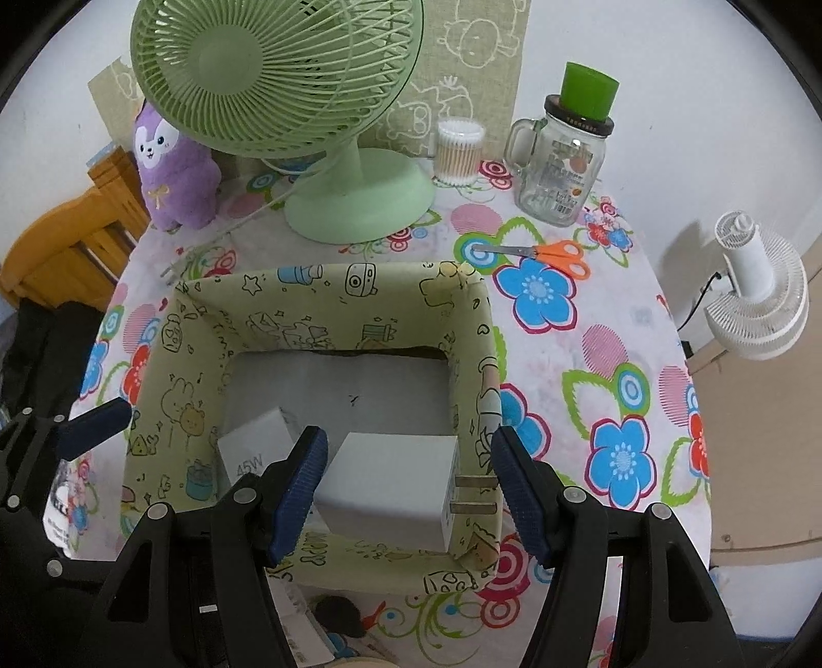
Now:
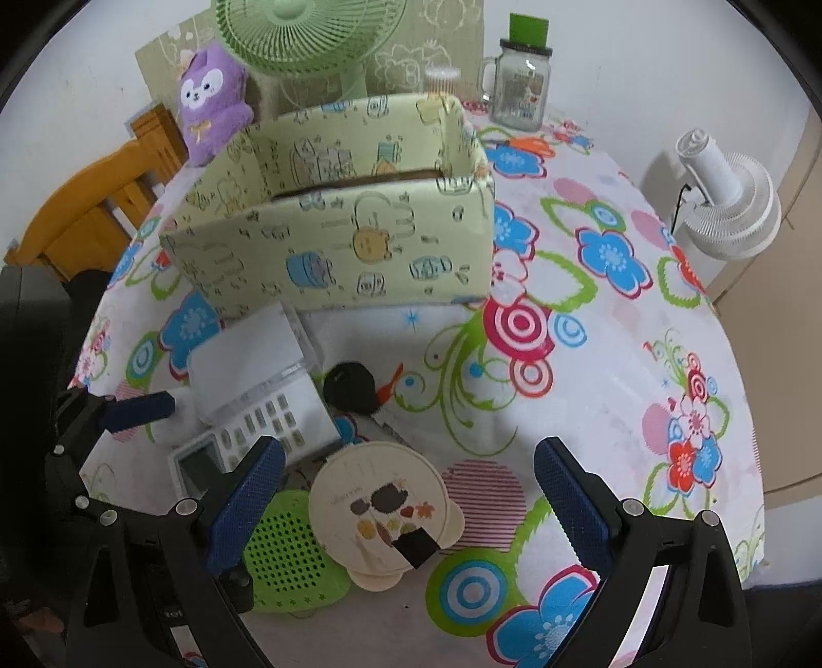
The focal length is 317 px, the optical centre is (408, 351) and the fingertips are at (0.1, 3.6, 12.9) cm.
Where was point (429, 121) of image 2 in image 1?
[437, 304]
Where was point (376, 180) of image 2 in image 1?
[362, 353]
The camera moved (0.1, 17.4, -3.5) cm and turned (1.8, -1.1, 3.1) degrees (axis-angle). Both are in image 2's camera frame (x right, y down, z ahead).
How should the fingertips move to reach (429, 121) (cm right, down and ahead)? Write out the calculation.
Match in image 1: (437, 304)
Lens distortion: too large to triangulate
Depth by eye ≈ 21.7 cm
Right of the camera ≈ 1.8 cm
Down from the camera ≈ -19.6 cm
Offset = (right, down, depth) − fingertips = (1.8, -19.6, 21.7) − (0.1, 3.6, 12.9) = (1.7, -23.2, 8.8) cm
Between the fingers? no
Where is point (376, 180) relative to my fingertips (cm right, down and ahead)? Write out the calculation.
Match in image 1: (362, 353)
Lens distortion: too large to triangulate
Depth by eye ≈ 27.4 cm
Right of the camera ≈ -3.1 cm
Down from the camera ≈ -16.6 cm
Offset = (right, down, depth) − fingertips = (-3.1, -16.6, 27.4) − (0.1, 3.6, 12.9) = (-3.2, -20.2, 14.5) cm
Between the fingers? no
